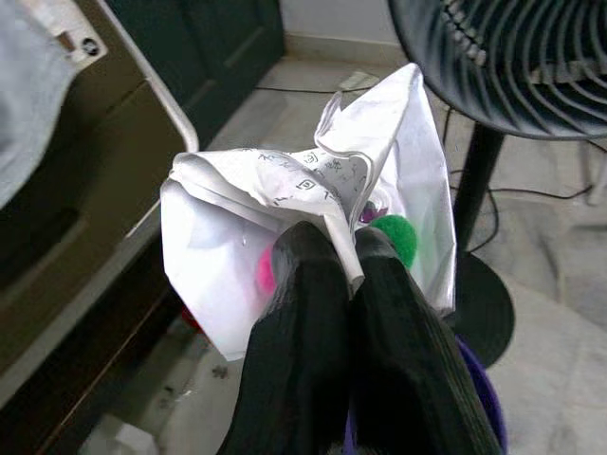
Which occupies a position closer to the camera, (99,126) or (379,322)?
(379,322)

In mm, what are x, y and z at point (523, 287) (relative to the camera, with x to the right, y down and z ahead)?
(467, 125, 810)

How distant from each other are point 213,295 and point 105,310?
0.273 m

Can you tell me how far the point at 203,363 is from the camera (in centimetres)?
81.4

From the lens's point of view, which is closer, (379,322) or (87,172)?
(379,322)

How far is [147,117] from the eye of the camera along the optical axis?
12.29 inches

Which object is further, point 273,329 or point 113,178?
point 113,178

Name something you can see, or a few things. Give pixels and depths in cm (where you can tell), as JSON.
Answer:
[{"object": "fuzzy green ball", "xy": [396, 235]}, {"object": "pink ball", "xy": [264, 273], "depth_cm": 11.9}]

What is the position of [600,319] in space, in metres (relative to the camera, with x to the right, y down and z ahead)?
(0.588, 0.179, 0.757)

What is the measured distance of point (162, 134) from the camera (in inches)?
12.84

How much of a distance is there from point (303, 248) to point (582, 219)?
40.56 inches

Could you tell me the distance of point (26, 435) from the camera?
32.2cm

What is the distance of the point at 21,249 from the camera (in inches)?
9.94

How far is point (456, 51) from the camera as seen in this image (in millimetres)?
274

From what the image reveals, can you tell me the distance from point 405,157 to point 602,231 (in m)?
0.965

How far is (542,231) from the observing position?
0.873 m

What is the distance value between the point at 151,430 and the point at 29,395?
1.708 feet

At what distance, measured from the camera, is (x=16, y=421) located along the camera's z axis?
31.0cm
